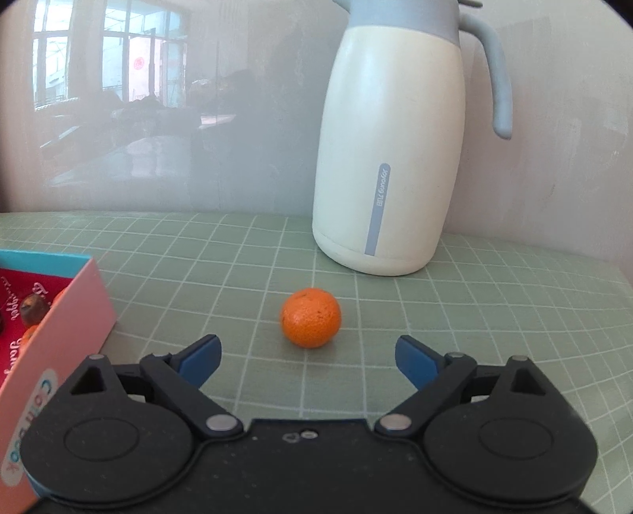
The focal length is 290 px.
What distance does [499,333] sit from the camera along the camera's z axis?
206mm

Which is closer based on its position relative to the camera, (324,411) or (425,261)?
(324,411)

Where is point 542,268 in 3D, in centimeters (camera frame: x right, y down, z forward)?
(30.1, 0.0, 29.4)

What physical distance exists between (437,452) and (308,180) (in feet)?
1.10

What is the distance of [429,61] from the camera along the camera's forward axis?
0.540 feet

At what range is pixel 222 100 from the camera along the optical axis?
0.30 metres

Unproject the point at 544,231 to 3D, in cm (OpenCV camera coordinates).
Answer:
(36.4, -5.8, 34.8)

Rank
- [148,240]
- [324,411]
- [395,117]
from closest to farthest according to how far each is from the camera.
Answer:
[324,411] → [395,117] → [148,240]

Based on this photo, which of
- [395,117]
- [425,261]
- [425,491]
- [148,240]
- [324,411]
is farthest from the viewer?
[148,240]

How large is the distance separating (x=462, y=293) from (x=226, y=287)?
0.692ft

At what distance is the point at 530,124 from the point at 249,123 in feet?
1.19

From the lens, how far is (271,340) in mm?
196

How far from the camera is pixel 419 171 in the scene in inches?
8.16

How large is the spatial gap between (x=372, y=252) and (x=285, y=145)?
177 mm

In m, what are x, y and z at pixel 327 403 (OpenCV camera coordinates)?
(0.010, 0.078, 0.158)

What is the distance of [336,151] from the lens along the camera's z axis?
0.735 ft

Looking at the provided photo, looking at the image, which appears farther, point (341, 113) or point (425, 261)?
point (425, 261)

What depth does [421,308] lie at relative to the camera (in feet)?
0.75

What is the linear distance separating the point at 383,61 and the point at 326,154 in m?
0.09

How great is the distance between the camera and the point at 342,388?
168 millimetres

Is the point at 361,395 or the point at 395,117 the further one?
the point at 395,117

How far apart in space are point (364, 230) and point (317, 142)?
0.15m

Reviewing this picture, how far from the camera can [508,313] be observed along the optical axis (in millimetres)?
226
